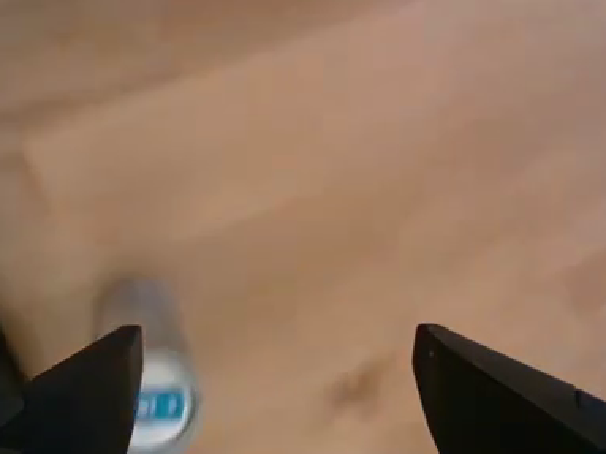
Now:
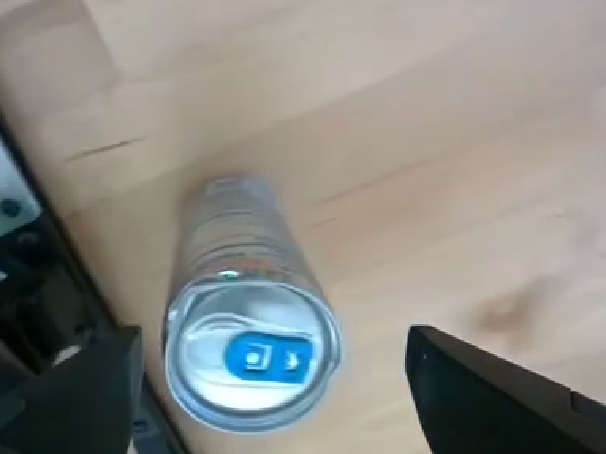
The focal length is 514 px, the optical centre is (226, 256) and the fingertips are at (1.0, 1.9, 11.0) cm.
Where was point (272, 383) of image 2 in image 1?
[161, 420]
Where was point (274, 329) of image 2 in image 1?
[157, 385]
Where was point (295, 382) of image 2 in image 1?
[176, 418]
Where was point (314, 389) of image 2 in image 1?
[189, 423]
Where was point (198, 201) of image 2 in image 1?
[111, 298]
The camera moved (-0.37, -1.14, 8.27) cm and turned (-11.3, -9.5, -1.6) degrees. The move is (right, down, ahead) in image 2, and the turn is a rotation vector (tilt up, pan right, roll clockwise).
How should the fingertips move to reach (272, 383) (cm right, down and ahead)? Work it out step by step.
In image 1: (161, 420)
Lens distortion: small
Corrected for the turn = (161, 420) rotated by (11.3, 9.5, 1.6) degrees = (245, 312)
Shift in y = 312 - 383 = -71 px
Pixels from centre = 312 - 256 = 56 px
Depth = (focal length × move down - pixels from centre × move ahead) / shift = (514 × (-1.14) - 56 × 8.27) / (-71) = (-585.96 - 463.12) / (-71) = -1049.08 / (-71) = 14.8 cm
Right of the camera = (x - centre x) × depth / focal length = (272 - 226) × 14.8 / 514 = 1.3 cm
Down from the camera = (y - centre y) × depth / focal length = (383 - 256) × 14.8 / 514 = 3.7 cm
From the fingertips = (right, down, depth) - fingertips = (1.3, 3.7, 14.8) - (1.0, 1.9, 11.0) = (0.3, 1.8, 3.8) cm
Between the fingers? no
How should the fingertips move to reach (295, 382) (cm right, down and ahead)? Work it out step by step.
In image 1: (176, 418)
Lens distortion: small
Corrected for the turn = (176, 418) rotated by (11.3, 9.5, 1.6) degrees = (259, 311)
Shift in y = 311 - 382 = -71 px
Pixels from centre = 311 - 256 = 55 px
Depth = (focal length × move down - pixels from centre × move ahead) / shift = (514 × (-1.14) - 55 × 8.27) / (-71) = (-585.96 - 454.85) / (-71) = -1040.81 / (-71) = 14.7 cm
Right of the camera = (x - centre x) × depth / focal length = (295 - 226) × 14.7 / 514 = 2.0 cm
Down from the camera = (y - centre y) × depth / focal length = (382 - 256) × 14.7 / 514 = 3.6 cm
From the fingertips = (right, down, depth) - fingertips = (2.0, 3.6, 14.7) - (1.0, 1.9, 11.0) = (1.0, 1.7, 3.7) cm
Between the fingers? no
